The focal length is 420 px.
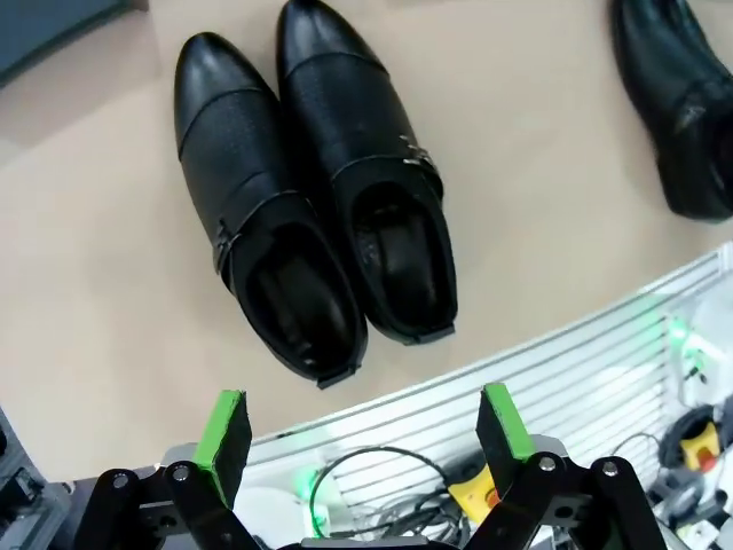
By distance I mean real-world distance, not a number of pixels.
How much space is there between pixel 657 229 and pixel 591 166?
0.120 metres

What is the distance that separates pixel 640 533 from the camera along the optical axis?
6.4cm

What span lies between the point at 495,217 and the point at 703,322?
51.7cm

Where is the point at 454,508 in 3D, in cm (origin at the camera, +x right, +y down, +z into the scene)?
(13.2, 33.7, 54.7)

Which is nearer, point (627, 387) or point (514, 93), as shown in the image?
point (514, 93)

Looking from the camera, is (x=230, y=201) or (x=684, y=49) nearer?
(x=230, y=201)

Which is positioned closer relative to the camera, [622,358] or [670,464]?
[622,358]

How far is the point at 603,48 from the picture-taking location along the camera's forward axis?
33.7 cm

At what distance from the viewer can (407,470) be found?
54.8 centimetres

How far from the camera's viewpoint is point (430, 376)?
368 millimetres

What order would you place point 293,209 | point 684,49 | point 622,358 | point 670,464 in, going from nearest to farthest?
point 293,209, point 684,49, point 622,358, point 670,464

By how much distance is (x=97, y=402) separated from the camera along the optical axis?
1.092 feet

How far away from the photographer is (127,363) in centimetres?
33.1

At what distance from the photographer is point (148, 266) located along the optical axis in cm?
32.0

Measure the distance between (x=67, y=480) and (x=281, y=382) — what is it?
11.64 inches

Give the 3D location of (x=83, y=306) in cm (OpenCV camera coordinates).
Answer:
(-25.6, 2.2, 31.6)

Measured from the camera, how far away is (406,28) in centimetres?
31.3

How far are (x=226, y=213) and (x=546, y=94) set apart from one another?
12.01 inches

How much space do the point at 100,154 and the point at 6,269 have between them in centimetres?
15.9

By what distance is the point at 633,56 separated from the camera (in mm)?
320

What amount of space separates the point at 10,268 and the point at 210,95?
267mm

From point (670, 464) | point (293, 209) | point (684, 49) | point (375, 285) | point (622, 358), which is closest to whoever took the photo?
point (293, 209)

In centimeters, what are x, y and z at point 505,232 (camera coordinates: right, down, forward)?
(12.6, -4.5, 35.7)
